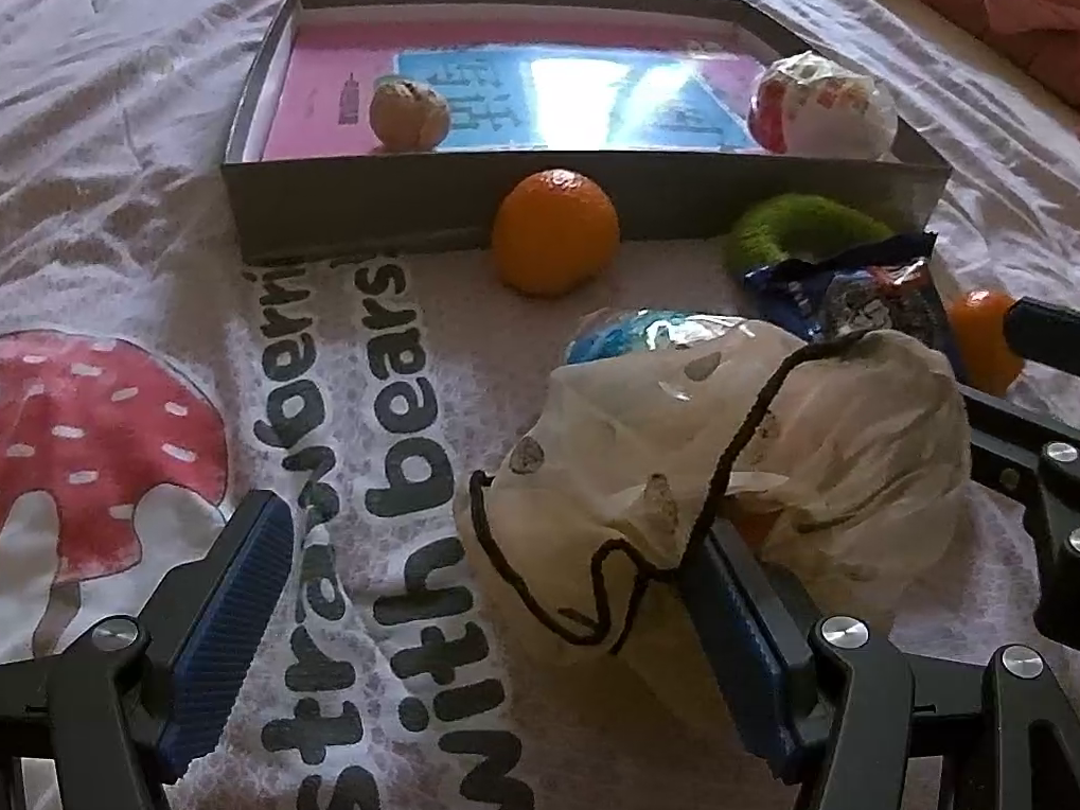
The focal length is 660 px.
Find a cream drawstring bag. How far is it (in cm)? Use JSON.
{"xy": [711, 450], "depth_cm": 10.8}
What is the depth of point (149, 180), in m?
0.243
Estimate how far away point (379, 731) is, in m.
0.116
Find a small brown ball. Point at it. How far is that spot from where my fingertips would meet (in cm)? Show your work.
Where the fingertips would meet: at (485, 500), depth ≈ 13.1 cm
Small brown ball: at (408, 112), depth ≈ 23.9 cm
Forward = object depth - fingertip depth = 23.9 - 13.1 = 10.8 cm
Right of the fingertips ≈ -3.0 cm
Down from the fingertips ≈ -11.7 cm
Total distance = sqrt(forward^2 + right^2 + down^2) = sqrt(10.8^2 + (-3.0)^2 + (-11.7)^2) = 16.2 cm
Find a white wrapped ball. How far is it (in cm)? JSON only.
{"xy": [821, 105], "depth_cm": 23.4}
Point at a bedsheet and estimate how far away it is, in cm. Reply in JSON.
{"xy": [72, 261], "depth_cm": 20.9}
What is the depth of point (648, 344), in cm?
13.7
